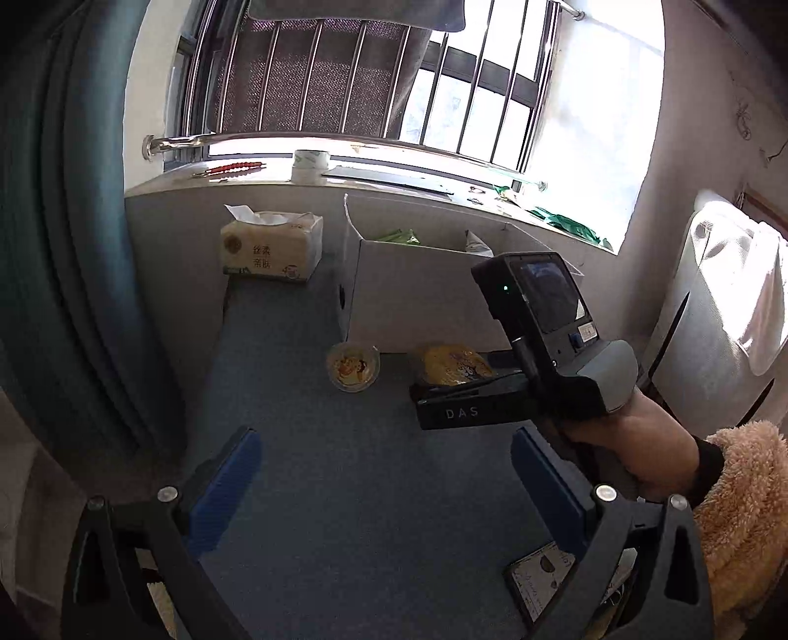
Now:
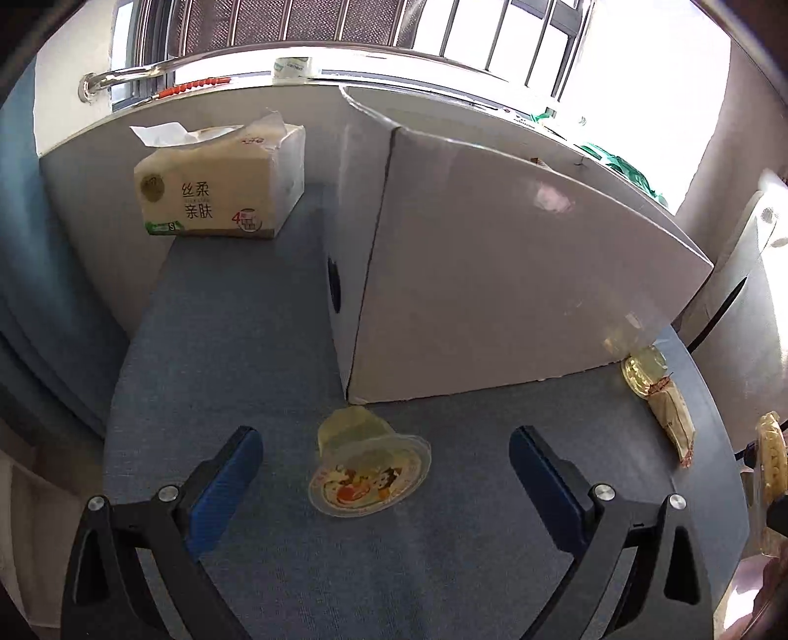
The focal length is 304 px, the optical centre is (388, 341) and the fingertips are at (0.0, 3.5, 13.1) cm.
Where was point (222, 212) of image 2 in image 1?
[276, 266]
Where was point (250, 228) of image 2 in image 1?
[293, 277]
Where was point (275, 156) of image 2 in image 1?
[309, 237]
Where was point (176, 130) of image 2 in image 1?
[247, 211]
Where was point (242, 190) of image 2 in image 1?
[290, 254]
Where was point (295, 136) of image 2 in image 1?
[318, 223]
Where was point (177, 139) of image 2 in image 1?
[249, 217]
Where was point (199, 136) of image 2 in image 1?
[260, 216]
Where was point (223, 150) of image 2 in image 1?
[279, 230]
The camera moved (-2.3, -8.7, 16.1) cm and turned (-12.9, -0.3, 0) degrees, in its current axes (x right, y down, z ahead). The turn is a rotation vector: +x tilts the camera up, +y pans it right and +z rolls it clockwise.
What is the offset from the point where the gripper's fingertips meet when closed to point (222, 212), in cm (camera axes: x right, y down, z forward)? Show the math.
Same point in image 1: (276, 266)
Lens distortion: too large to triangulate
Depth by eye ≈ 19.2 cm
Right of the camera ≈ -12.7 cm
Down from the camera ≈ -9.8 cm
From the fingertips = (right, down, depth) − fingertips = (-12.7, -9.8, 19.2) − (0.0, 3.5, 13.1) = (-12.7, -13.3, 6.1) cm
Would the fingertips close on that exact spot? no
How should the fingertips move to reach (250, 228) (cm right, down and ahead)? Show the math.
Same point in image 1: (293, 277)
Lens distortion: too large to triangulate
Depth by eye ≈ 20.7 cm
Right of the camera ≈ -10.7 cm
Down from the camera ≈ -8.8 cm
From the fingertips = (right, down, depth) − fingertips = (-10.7, -8.8, 20.7) − (0.0, 3.5, 13.1) = (-10.7, -12.3, 7.6) cm
Would the fingertips close on that exact spot? no
